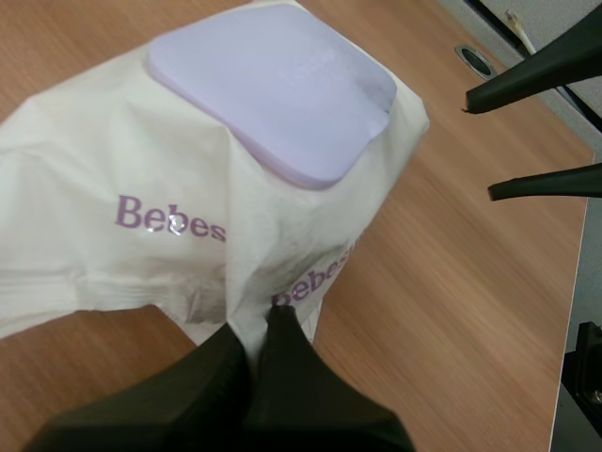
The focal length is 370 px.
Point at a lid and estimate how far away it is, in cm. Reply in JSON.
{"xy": [302, 98], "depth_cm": 13.2}
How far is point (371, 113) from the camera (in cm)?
14.6
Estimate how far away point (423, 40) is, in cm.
44.3
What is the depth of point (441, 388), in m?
0.187
